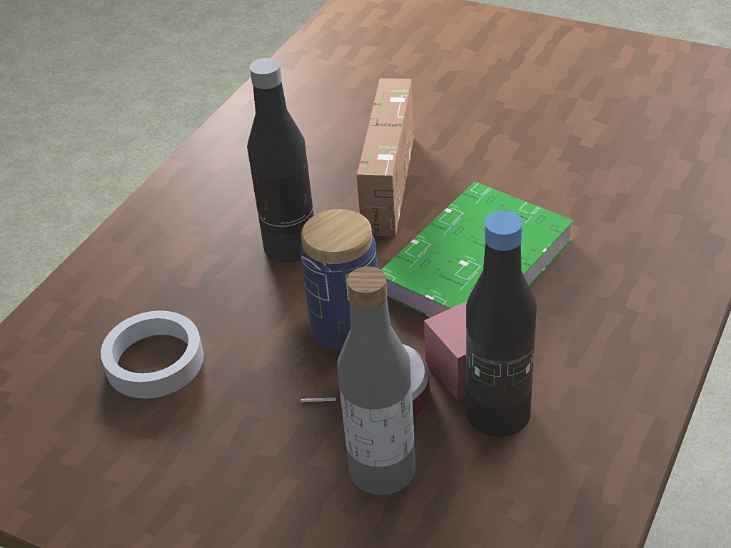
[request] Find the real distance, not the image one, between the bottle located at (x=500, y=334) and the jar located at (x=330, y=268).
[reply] 0.188 m
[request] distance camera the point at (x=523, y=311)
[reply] 0.926 m
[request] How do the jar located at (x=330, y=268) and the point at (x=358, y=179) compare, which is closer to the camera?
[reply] The jar located at (x=330, y=268)
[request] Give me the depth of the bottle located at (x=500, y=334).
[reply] 0.930 m
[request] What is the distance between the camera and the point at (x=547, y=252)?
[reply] 1.174 m
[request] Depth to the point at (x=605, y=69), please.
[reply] 1.464 m
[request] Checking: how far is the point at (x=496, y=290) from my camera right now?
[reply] 0.914 m
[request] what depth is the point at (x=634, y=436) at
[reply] 1.011 m
